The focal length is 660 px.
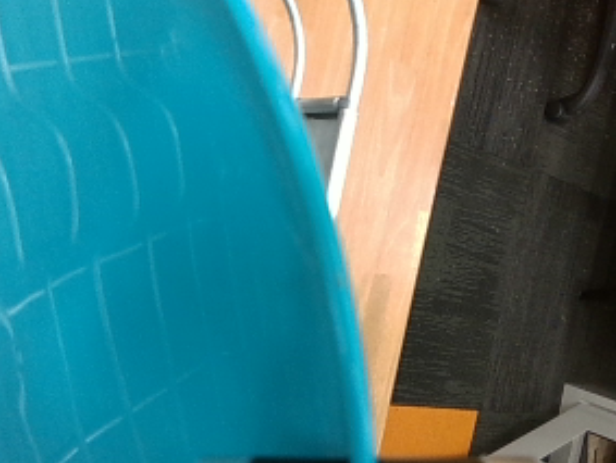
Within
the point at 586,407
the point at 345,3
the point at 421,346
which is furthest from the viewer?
the point at 586,407

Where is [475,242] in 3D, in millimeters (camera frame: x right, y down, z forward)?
(387, 25, 1537)

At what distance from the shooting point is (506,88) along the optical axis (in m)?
1.540

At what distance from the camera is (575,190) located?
173.3cm

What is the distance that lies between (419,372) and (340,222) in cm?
115.1

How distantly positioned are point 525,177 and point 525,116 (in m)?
0.145

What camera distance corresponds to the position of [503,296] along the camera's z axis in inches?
63.57

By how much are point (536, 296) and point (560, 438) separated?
1.145 ft

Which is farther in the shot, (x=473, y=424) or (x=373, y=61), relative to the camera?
(x=473, y=424)

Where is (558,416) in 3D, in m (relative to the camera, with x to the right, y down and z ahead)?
(0.651, 0.481, 1.740)

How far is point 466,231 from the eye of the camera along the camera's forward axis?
1.517 metres

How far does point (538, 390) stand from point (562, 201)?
0.495 meters

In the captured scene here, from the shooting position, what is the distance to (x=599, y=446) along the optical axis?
1802 millimetres

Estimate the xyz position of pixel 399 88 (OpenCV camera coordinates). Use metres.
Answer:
(0.056, -0.088, 0.407)

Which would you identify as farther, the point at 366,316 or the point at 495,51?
the point at 495,51

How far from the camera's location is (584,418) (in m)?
1.732

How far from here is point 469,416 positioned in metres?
1.583

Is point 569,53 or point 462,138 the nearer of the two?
point 462,138

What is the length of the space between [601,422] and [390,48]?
1603mm

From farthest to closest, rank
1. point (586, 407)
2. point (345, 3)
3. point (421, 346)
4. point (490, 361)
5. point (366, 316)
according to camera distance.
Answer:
point (586, 407)
point (490, 361)
point (421, 346)
point (366, 316)
point (345, 3)

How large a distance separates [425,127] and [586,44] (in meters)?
1.467

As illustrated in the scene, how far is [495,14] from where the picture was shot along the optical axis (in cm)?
149.8

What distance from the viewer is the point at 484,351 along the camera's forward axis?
5.238ft
